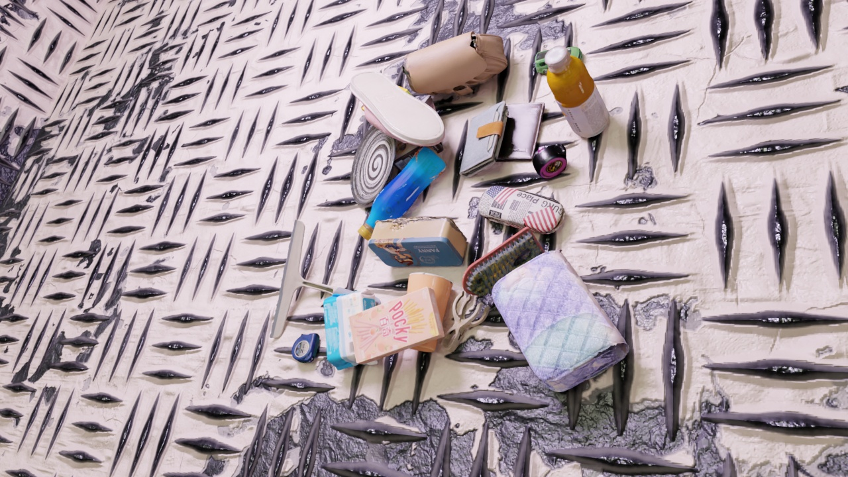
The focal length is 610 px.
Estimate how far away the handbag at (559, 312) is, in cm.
91.1
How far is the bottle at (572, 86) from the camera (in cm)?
100.9
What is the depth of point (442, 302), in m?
1.000
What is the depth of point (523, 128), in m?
1.140
